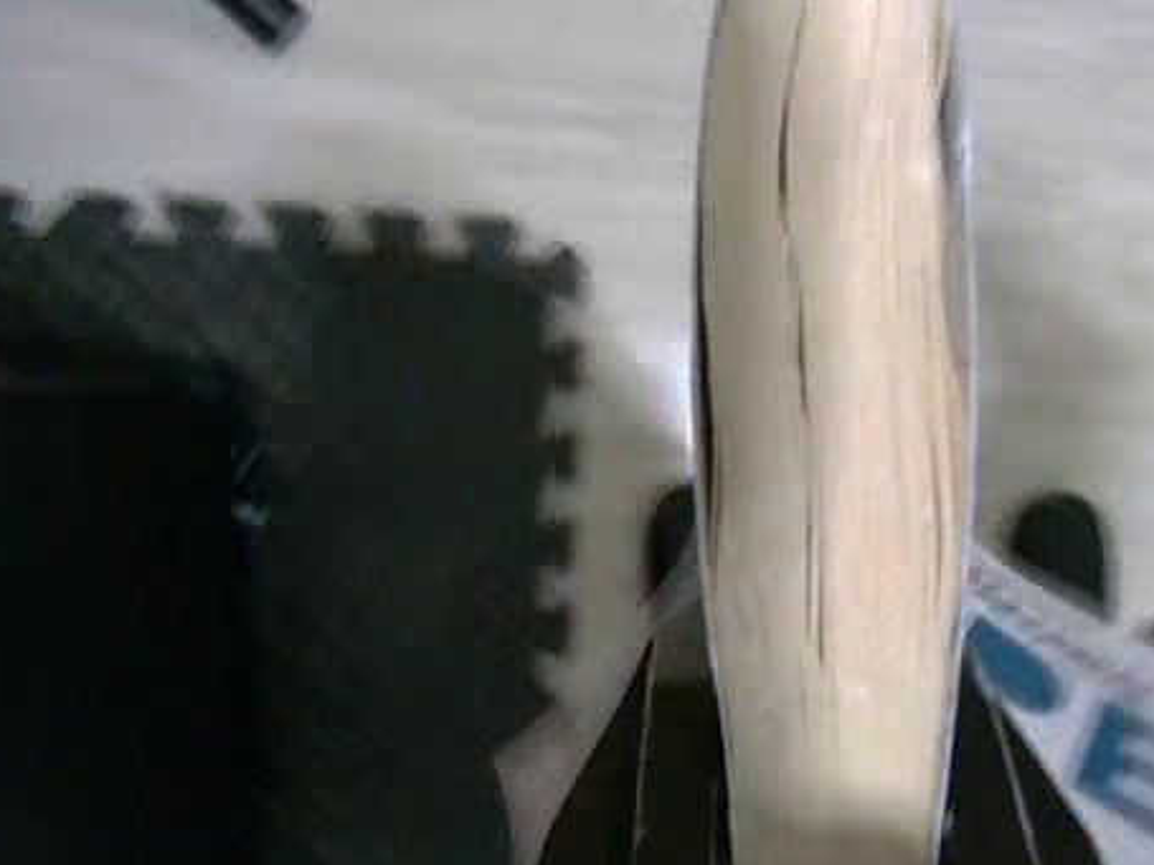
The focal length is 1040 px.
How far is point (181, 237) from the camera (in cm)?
55.9
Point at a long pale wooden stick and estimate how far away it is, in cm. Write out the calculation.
Location: (833, 386)
Edges: (703, 525), (965, 525)
Size in the image = 965 - 703 = 262 px
Physical size ≈ 1.7 cm
Distance = focal length · physical size / size in the image = 1040 · 1.7 / 262 = 6.7 cm
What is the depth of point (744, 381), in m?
0.065
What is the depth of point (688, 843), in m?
0.068
